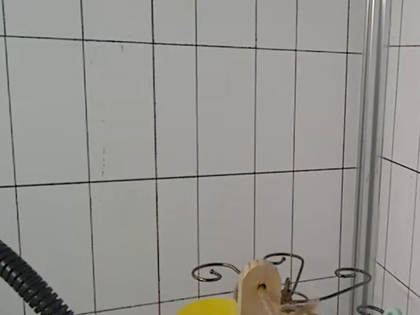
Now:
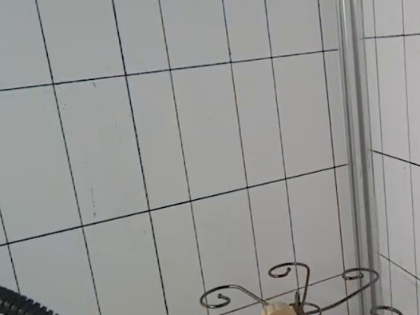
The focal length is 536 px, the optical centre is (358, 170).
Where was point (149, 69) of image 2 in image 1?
[177, 42]
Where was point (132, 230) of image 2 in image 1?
[137, 195]
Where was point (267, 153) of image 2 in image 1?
[279, 142]
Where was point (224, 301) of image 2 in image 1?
[215, 276]
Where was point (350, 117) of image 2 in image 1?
[365, 121]
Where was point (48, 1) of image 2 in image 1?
out of view
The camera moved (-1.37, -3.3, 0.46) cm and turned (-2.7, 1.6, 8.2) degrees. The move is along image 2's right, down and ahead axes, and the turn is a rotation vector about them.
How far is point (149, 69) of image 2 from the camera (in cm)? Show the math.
Same point in image 1: (177, 42)
Lens distortion: small, but non-square pixels can throw off triangulation
Estimated depth ≈ 68.9 cm
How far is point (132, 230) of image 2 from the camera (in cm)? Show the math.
Same point in image 1: (137, 195)
Lens distortion: small, but non-square pixels can throw off triangulation
Estimated depth ≈ 70.9 cm
